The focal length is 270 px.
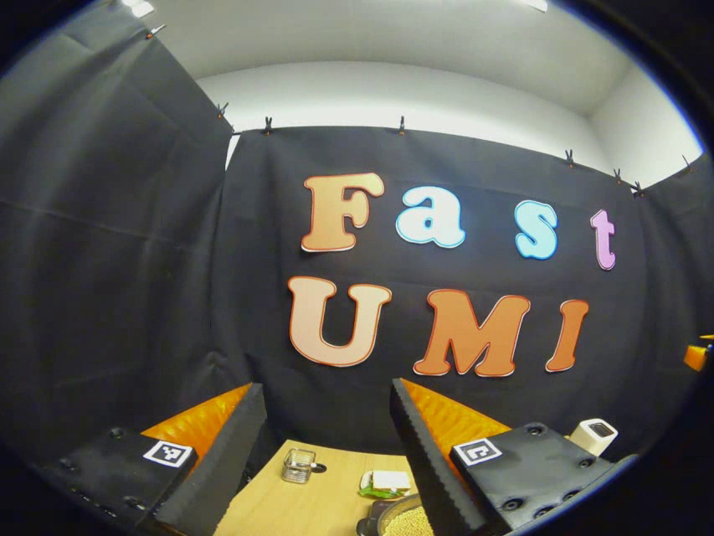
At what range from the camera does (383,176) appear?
894mm

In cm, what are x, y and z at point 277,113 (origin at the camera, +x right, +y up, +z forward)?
(-35.0, 83.3, 102.6)

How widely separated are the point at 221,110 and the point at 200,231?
0.58 m

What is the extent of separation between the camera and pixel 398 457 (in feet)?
2.21

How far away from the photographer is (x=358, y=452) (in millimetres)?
696

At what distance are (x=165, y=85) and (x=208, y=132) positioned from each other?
0.29m

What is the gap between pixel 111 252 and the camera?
0.39 m

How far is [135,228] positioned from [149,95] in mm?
425

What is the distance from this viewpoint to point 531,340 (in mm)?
737

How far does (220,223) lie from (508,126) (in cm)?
156.1

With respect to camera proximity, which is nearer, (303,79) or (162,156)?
(162,156)

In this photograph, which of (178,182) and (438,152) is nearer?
(178,182)

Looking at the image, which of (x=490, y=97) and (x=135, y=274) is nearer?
(x=135, y=274)

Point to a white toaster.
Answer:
[593, 435]

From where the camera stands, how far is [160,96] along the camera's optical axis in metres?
0.43

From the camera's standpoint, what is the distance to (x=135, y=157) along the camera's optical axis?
1.366 feet

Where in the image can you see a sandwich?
[385, 482]

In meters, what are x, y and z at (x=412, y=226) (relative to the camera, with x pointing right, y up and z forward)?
(0.181, 0.151, 0.846)

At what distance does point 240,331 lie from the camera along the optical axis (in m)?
0.81

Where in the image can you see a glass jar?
[297,465]

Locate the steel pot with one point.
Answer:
(407,531)
